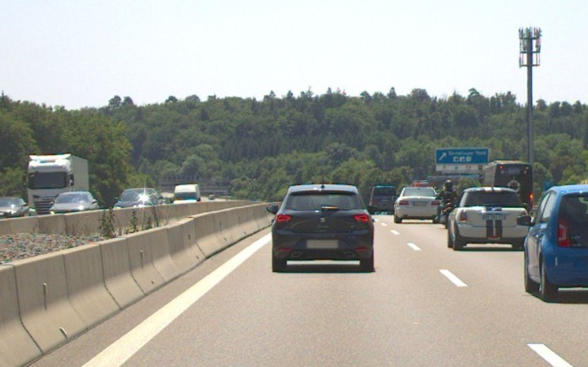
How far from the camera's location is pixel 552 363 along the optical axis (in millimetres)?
18965

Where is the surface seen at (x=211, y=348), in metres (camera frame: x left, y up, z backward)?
(0.71, -1.42, -20.31)

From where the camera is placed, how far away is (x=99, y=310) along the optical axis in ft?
76.5

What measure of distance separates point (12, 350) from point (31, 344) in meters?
1.09

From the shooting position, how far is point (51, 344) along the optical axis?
19.5 meters

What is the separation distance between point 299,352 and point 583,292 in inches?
331

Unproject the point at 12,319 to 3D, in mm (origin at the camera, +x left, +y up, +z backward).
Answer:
(2169, -1043, -18146)

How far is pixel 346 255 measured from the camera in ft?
121

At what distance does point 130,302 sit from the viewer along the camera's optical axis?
26.1 metres

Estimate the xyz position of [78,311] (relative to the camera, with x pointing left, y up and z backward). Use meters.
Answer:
(2.01, -1.19, -21.90)

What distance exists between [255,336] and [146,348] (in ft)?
7.16

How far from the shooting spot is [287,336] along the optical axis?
2221 centimetres

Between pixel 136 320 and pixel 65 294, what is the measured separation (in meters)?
3.55

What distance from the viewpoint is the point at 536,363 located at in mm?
19002

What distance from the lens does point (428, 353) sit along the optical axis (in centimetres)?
1994

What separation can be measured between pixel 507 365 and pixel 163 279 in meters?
12.5

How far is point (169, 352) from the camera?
2017 cm

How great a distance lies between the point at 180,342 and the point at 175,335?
832 millimetres
